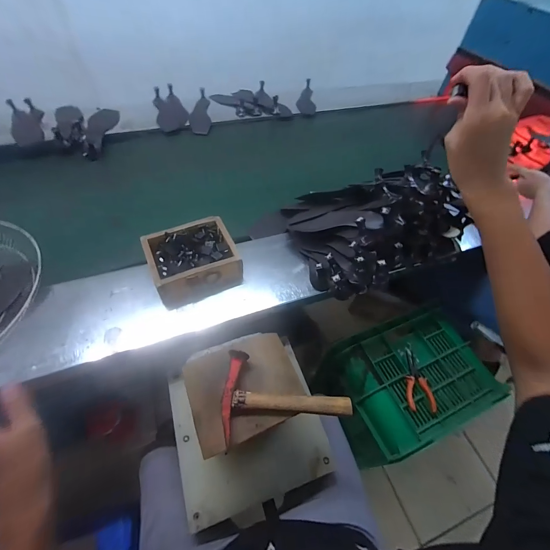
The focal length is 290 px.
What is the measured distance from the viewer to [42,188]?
851 millimetres

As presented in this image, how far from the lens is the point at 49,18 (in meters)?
1.421

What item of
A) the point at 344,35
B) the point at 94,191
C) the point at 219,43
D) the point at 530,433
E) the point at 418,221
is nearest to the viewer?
the point at 530,433

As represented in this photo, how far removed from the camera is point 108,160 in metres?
0.915

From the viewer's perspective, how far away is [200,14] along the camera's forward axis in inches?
65.49

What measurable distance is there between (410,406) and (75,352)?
2.465 ft

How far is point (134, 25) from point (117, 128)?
1098 mm

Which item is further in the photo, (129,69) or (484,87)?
(129,69)

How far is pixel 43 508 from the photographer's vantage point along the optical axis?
30.5 cm

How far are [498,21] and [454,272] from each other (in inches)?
38.14

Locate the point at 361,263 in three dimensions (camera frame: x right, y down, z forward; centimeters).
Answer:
(17.2, -2.3, 58.7)

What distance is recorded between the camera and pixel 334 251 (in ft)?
2.142

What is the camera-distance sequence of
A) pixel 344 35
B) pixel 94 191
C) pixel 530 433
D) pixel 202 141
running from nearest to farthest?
pixel 530 433 → pixel 94 191 → pixel 202 141 → pixel 344 35

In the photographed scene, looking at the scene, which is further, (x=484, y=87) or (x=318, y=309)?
(x=318, y=309)

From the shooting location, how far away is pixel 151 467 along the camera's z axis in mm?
636

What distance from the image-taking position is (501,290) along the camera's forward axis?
14.28 inches

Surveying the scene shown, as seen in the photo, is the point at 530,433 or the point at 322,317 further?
the point at 322,317

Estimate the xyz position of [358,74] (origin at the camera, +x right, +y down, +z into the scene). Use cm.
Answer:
(60.7, -146.9, 214.8)

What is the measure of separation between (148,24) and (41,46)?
54.8cm

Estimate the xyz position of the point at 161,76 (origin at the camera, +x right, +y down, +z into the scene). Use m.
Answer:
(-0.691, -1.212, 1.785)

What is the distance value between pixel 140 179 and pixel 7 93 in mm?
1305

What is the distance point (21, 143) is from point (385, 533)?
1.777 m

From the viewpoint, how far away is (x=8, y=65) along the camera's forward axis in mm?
1480
